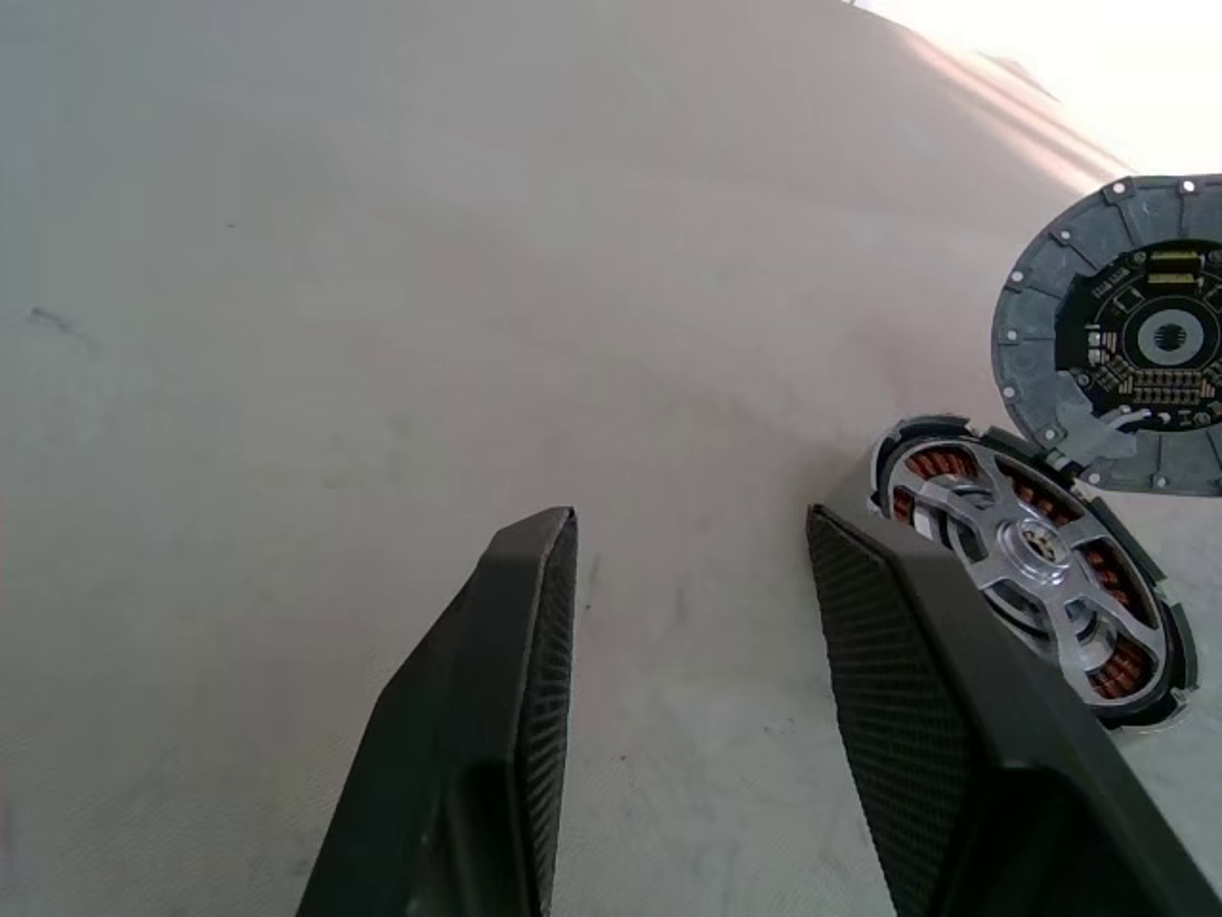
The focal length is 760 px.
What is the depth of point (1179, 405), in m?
0.194
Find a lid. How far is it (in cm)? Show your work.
Pixel: (1110, 306)
Edges: (1107, 186), (1107, 488)
Apparent span = 488 - 186 = 302 px
True span: about 8.0 cm
Depth = focal length * true span / apparent span = 760 * 8.0 / 302 = 20.1 cm
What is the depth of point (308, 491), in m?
0.165
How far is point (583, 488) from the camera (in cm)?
19.3
